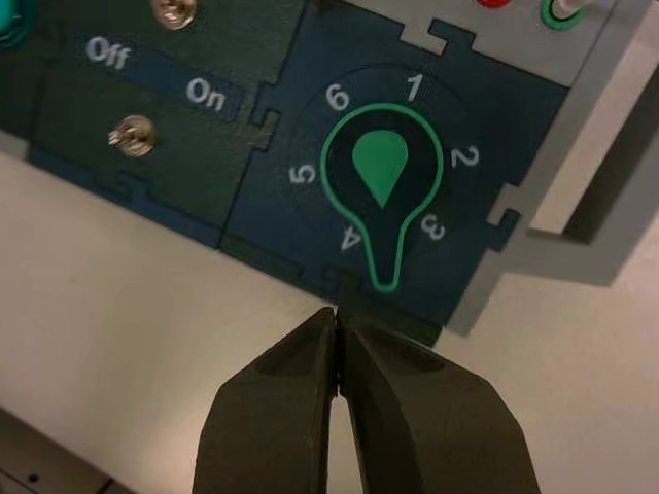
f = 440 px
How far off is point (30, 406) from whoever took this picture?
About 32.8 centimeters from the camera.
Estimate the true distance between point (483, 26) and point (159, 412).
The distance is about 30.8 centimeters.
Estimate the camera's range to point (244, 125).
The depth is 17.4 centimeters.
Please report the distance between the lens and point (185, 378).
The depth is 30.1 centimeters.
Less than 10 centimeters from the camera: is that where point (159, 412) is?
no
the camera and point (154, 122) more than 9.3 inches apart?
no
